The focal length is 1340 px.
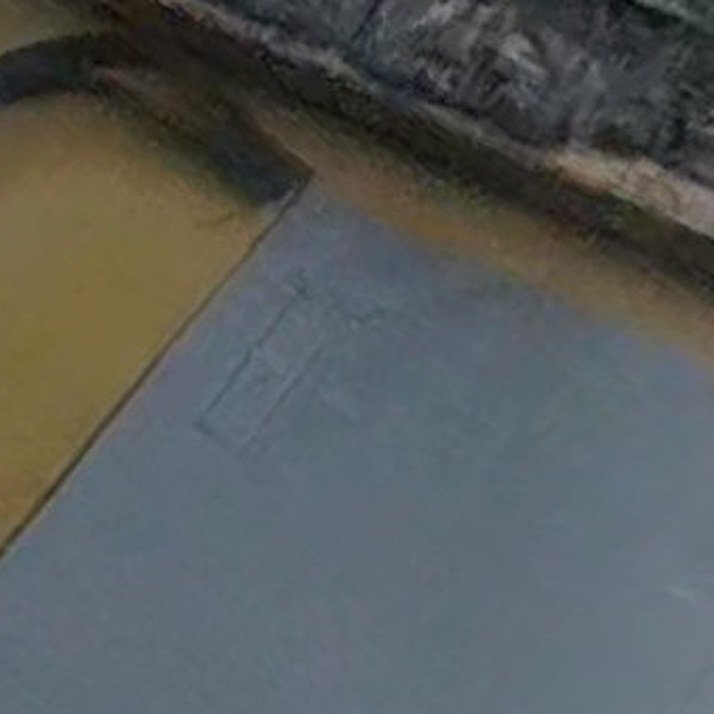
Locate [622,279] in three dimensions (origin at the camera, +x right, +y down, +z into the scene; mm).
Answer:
(76, -22, 402)

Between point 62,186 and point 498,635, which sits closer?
point 498,635

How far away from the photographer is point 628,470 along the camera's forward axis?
38.8cm

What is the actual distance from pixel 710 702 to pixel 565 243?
0.444 feet

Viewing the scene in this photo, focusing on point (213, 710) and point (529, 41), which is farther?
point (529, 41)

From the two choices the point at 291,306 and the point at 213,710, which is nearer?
the point at 213,710

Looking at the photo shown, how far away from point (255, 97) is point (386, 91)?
0.04 meters

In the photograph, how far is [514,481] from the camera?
0.39m

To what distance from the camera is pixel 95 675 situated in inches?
14.01

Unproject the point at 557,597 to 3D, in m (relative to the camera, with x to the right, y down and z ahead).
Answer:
(0.055, 0.067, 0.378)

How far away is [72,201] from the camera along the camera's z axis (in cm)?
42.8

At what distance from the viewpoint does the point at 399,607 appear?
0.38 meters

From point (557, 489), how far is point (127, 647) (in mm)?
130

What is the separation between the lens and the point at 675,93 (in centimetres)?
39.4

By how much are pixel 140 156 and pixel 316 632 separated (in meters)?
0.17

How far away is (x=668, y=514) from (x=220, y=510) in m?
0.12

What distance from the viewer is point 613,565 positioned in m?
0.38

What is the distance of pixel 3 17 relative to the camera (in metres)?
0.44

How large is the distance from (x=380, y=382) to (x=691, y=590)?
0.10 meters

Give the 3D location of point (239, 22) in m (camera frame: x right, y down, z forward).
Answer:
(-0.038, -0.106, 0.427)

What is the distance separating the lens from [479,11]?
16.29 inches
